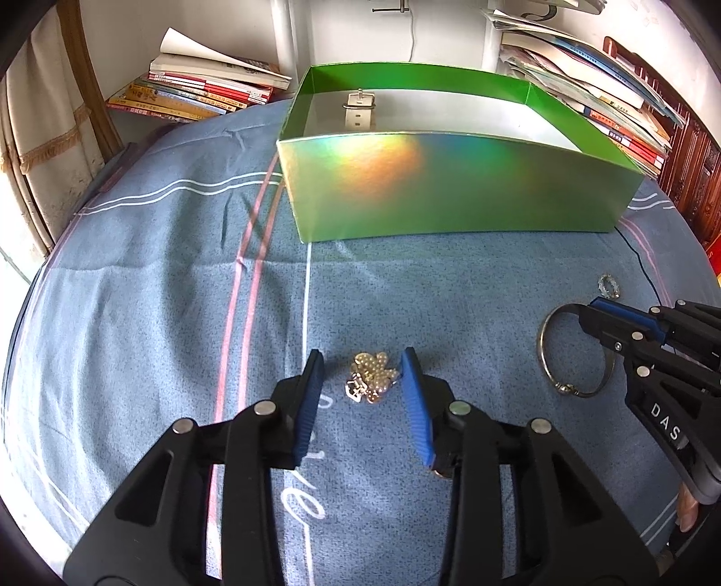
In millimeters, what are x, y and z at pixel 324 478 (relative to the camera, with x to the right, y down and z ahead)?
(-15, 84, 99)

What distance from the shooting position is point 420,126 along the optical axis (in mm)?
268

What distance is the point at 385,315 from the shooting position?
0.474ft

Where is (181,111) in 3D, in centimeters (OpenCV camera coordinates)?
(-28.5, -27.8, 30.7)

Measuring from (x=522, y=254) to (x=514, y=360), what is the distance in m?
0.078

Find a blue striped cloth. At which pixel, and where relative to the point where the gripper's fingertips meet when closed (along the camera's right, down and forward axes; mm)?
(135,288), offset (-169, -33, 28)

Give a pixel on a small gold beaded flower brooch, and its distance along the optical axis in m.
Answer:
(371,377), 0.120 m

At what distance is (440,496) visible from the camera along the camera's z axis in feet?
0.301

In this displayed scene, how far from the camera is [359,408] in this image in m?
0.118

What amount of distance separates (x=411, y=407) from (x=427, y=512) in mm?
55

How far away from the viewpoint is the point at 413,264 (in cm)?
16.2

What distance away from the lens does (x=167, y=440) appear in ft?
0.182

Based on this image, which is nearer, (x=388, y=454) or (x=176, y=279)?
(x=388, y=454)

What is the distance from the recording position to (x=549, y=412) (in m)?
0.108

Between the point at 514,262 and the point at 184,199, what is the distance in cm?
27.6

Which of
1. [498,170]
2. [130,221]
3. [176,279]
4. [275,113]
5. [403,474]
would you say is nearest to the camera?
[403,474]

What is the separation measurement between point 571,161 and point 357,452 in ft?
0.654

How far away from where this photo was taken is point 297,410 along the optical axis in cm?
7.8

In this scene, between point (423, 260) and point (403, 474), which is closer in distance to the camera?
point (403, 474)
